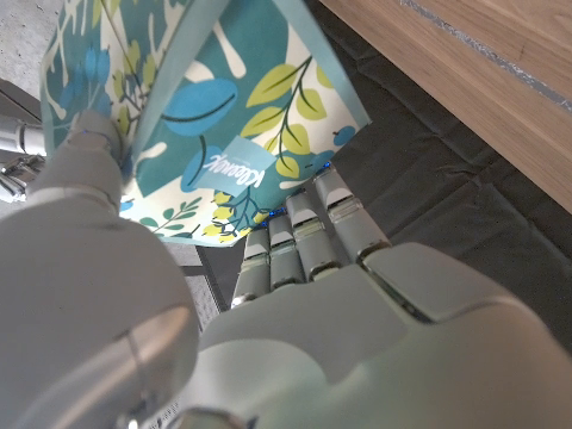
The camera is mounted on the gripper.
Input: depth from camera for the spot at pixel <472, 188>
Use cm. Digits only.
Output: 57.3
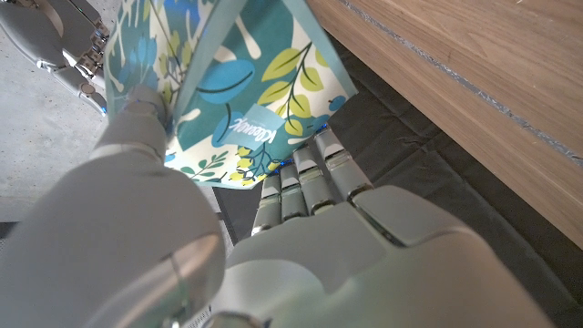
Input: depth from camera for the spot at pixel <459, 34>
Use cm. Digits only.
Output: 26.9
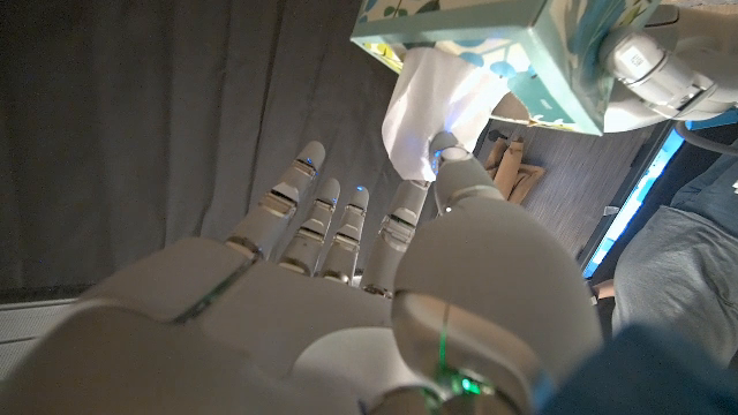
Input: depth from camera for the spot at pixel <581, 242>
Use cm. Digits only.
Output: 178.9
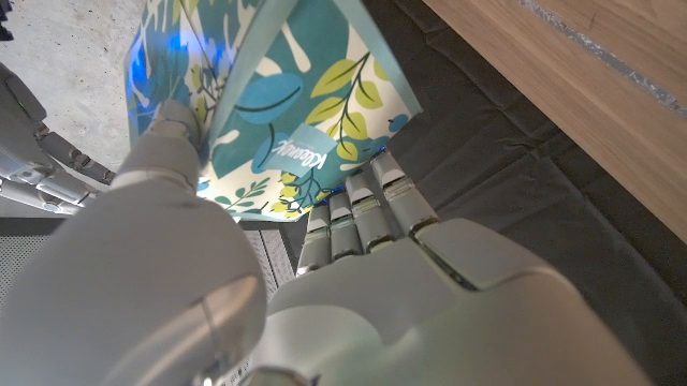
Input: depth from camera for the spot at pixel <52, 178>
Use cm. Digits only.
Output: 21.0
